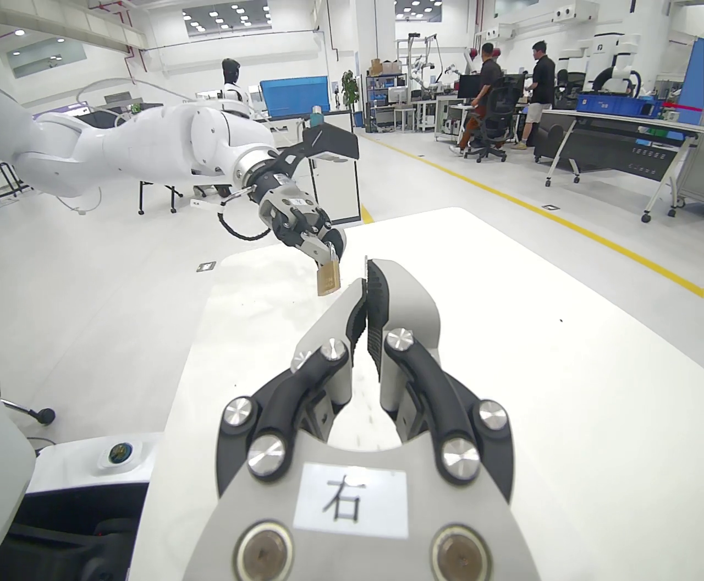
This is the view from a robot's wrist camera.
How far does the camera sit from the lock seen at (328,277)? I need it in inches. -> 12.7
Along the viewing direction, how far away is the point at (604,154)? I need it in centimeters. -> 234.9
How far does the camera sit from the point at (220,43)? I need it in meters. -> 5.000
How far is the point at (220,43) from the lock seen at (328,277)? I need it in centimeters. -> 726.8
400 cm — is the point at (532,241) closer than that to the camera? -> Yep.
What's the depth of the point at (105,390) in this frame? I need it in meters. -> 1.114
